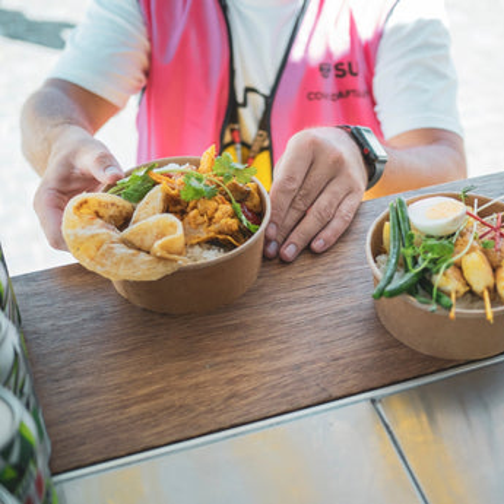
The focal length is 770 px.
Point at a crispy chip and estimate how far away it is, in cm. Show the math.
Position in the image: (107, 240)
Edge pixels: (67, 203), (155, 279)
Size in the image = √((155 − 67)² + (279 − 203)²) = 116 px
True size ≈ 8.3 cm
Distance from the camera = focal length × true size ÷ size in the image = 770 × 8.3 ÷ 116 = 55.1 cm
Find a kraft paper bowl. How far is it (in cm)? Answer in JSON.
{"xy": [465, 320], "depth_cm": 54.9}
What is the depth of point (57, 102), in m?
0.92
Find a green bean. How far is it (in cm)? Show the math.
Position in the image: (390, 253)
Edge pixels: (379, 298), (393, 203)
Size in the image = √((393 − 379)² + (298 − 203)²) = 96 px
True size ≈ 7.2 cm
Distance from the camera = focal length × true size ÷ size in the image = 770 × 7.2 ÷ 96 = 57.8 cm
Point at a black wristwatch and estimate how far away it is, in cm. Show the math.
Position in the image: (368, 151)
Edge pixels: (357, 126), (379, 178)
Size in the image = √((379 − 357)² + (178 − 126)²) = 56 px
True size ≈ 5.8 cm
Distance from the camera = focal length × true size ÷ size in the image = 770 × 5.8 ÷ 56 = 79.8 cm
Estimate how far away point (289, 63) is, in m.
0.98
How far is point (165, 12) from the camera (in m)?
0.96
